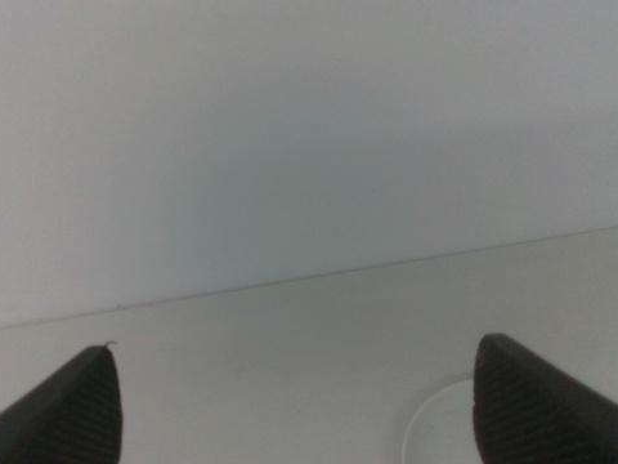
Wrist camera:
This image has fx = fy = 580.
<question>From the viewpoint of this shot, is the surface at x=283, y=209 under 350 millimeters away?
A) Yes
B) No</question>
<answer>B</answer>
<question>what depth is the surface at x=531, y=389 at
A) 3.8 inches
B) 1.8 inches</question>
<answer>A</answer>
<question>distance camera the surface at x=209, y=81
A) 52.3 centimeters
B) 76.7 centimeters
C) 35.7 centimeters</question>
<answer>A</answer>
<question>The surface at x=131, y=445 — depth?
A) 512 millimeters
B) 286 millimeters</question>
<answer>A</answer>
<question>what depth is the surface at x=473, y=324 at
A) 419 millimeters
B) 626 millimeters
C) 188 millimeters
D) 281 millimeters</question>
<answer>B</answer>
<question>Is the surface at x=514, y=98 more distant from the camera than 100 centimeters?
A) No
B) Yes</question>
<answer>A</answer>
